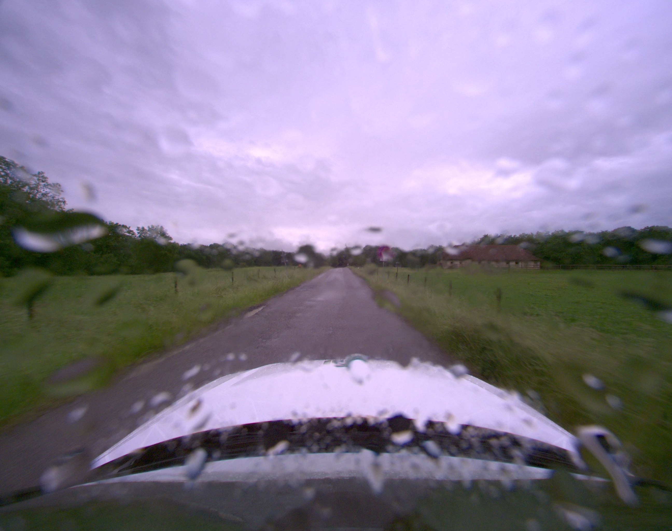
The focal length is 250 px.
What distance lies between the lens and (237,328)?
619 centimetres

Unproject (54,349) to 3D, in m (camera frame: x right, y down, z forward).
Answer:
(-4.43, 1.31, 3.89)

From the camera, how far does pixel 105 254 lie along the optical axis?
215 feet

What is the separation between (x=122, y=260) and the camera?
75.8 m

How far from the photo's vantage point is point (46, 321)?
201 inches

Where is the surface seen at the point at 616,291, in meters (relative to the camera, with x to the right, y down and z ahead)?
(19.44, 1.87, 17.75)

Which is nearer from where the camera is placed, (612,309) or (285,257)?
(612,309)

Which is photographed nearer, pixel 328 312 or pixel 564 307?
pixel 328 312

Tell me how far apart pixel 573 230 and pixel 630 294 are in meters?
80.5

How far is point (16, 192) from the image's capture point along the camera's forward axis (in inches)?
1479

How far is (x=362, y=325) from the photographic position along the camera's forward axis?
21.4 ft

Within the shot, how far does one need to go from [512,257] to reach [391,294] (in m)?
82.4

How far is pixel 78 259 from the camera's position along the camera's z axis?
5249 centimetres

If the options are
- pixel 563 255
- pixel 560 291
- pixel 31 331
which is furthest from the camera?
pixel 563 255

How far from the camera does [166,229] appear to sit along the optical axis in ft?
205

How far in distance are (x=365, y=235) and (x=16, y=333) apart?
57.1 feet

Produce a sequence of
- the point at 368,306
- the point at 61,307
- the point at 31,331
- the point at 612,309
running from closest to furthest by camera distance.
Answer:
the point at 31,331 < the point at 61,307 < the point at 368,306 < the point at 612,309

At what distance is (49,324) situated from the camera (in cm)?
502

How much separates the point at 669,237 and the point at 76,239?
486 feet

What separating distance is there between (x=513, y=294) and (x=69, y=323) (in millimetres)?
19377

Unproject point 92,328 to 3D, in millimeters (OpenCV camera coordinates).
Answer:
(-4650, 1200, 4705)

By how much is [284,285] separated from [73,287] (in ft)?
58.1

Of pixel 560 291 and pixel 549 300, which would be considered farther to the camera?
pixel 560 291
